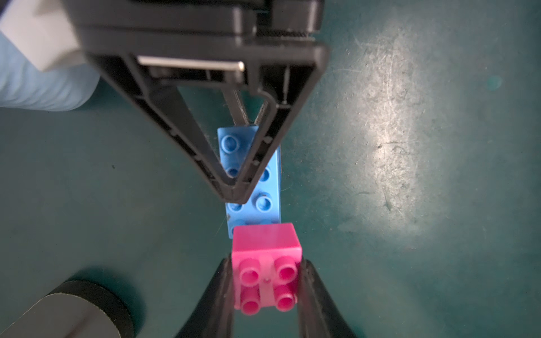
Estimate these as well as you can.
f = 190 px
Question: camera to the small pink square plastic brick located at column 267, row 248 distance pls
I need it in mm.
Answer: 82 millimeters.

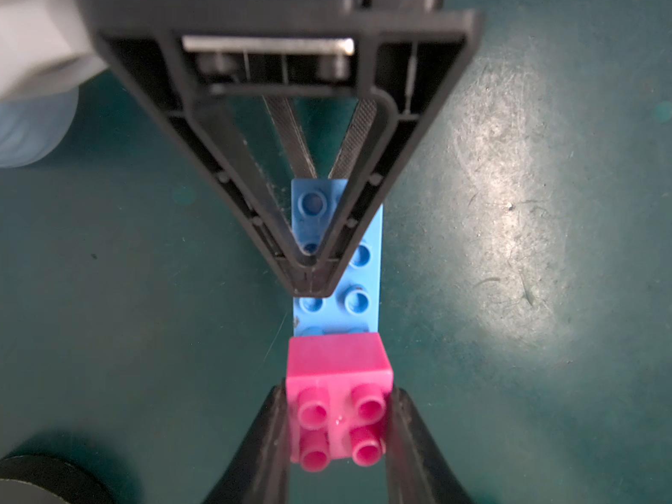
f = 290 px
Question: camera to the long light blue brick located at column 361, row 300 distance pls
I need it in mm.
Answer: 106 millimeters.

